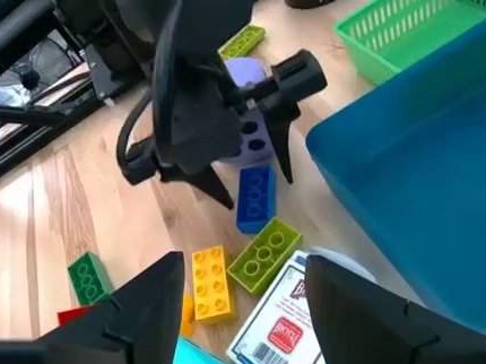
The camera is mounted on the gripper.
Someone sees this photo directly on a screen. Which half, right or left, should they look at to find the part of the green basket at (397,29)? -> right
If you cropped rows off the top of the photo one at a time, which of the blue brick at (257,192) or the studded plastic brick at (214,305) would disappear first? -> the blue brick
